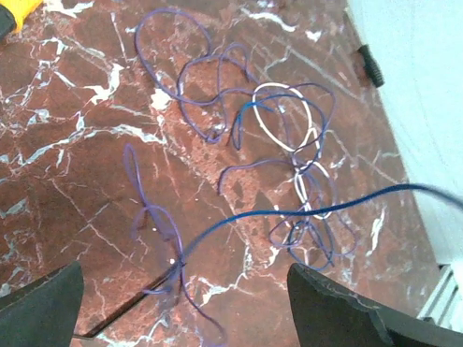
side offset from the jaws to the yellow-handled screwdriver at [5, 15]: Left by 8.9 centimetres.
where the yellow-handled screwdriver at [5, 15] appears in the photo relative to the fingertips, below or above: Above.
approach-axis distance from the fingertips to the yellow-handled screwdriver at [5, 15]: 12.5 centimetres.
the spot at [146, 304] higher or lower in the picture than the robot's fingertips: Lower.
